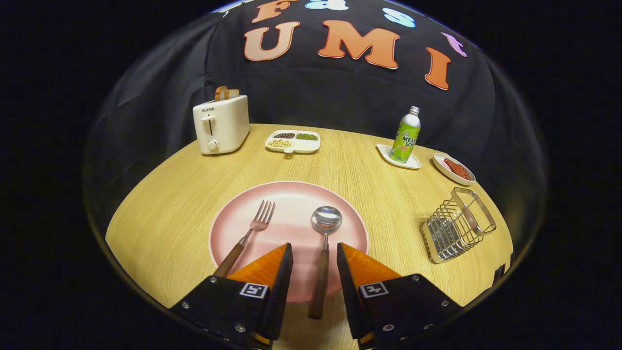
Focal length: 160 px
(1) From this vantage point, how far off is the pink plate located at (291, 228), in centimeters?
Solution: 21.3 centimeters
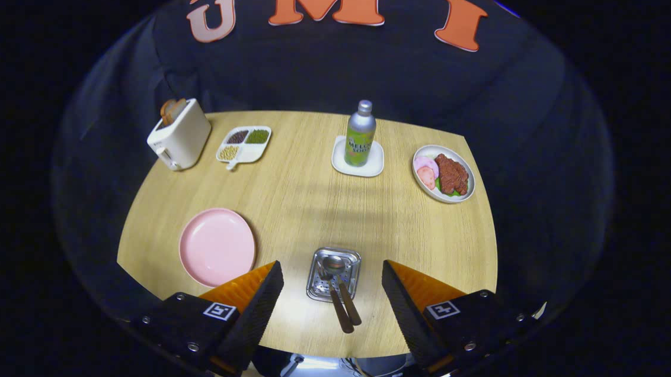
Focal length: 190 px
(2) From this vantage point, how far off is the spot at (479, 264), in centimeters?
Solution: 35.0 centimeters
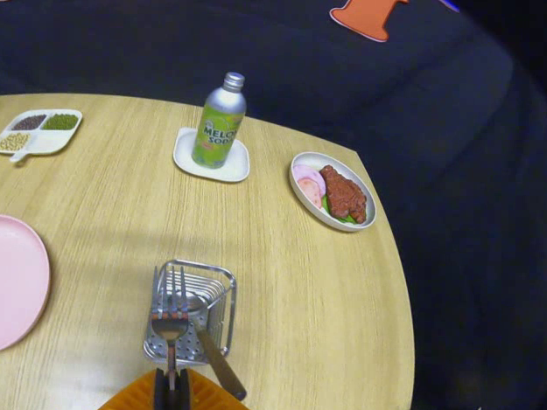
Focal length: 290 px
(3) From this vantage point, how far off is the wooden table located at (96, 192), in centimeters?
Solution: 37.3 centimeters
